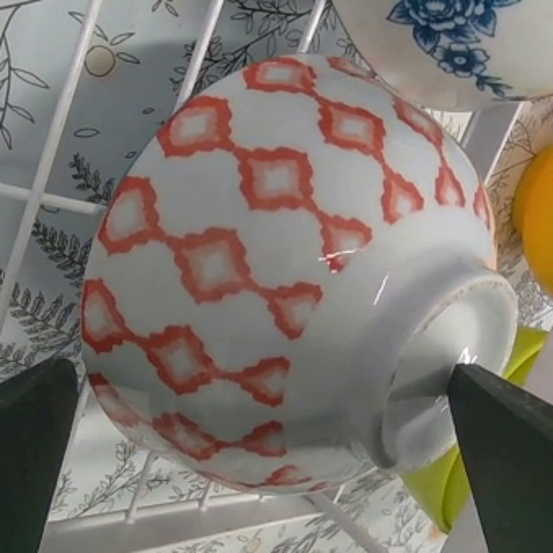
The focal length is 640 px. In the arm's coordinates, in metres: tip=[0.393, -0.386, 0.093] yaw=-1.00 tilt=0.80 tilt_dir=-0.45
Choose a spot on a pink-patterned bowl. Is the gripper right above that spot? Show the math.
Pink-patterned bowl: at (291, 284)
Where the gripper would land: (260, 375)
Error right in the picture ~ -0.006 m (measured in the arm's xy plane; from this camera angle, the point appears right of the landing spot)
Error up in the picture ~ 0.033 m
Picture right, in the arm's axes = (cos(yaw), sin(yaw)) = (cos(-1.00), sin(-1.00)) = (0.540, -0.841)
Picture up, in the arm's axes = (-sin(yaw), cos(yaw)) = (0.841, 0.540)
Move = error right * picture right + error up * picture up = -0.006 * (0.540, -0.841) + 0.033 * (0.841, 0.540) = (0.025, 0.023) m
Goal = tip + move = (0.393, -0.386) + (0.025, 0.023) = (0.418, -0.363) m
Length of the move = sqrt(0.025**2 + 0.023**2) = 0.034 m
Lined up (within 0.02 m)? 0.034 >= 0.02, so no
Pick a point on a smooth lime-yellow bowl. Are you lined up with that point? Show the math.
Smooth lime-yellow bowl: at (439, 488)
Where the gripper would land: (260, 375)
Error right in the picture ~ 0.114 m
Error up in the picture ~ -0.119 m
Picture right, in the arm's axes = (cos(yaw), sin(yaw)) = (cos(-1.00), sin(-1.00)) = (0.540, -0.841)
Picture up, in the arm's axes = (-sin(yaw), cos(yaw)) = (0.841, 0.540)
Move = error right * picture right + error up * picture up = 0.114 * (0.540, -0.841) + (-0.119) * (0.841, 0.540) = (-0.039, -0.160) m
Goal = tip + move = (0.393, -0.386) + (-0.039, -0.160) = (0.354, -0.546) m
Length of the move = sqrt((-0.039)**2 + (-0.160)**2) = 0.165 m
Lined up (within 0.02 m)? 0.165 >= 0.02, so no
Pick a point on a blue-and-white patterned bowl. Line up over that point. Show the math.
Blue-and-white patterned bowl: at (477, 2)
Where the gripper would land: (260, 375)
Error right in the picture ~ 0.046 m
Error up in the picture ~ 0.079 m
Picture right, in the arm's axes = (cos(yaw), sin(yaw)) = (cos(-1.00), sin(-1.00)) = (0.540, -0.841)
Picture up, in the arm's axes = (-sin(yaw), cos(yaw)) = (0.841, 0.540)
Move = error right * picture right + error up * picture up = 0.046 * (0.540, -0.841) + 0.079 * (0.841, 0.540) = (0.091, 0.004) m
Goal = tip + move = (0.393, -0.386) + (0.091, 0.004) = (0.484, -0.382) m
Length of the move = sqrt(0.091**2 + 0.004**2) = 0.091 m
Lined up before the move (within 0.02 m)? 0.091 >= 0.02, so no
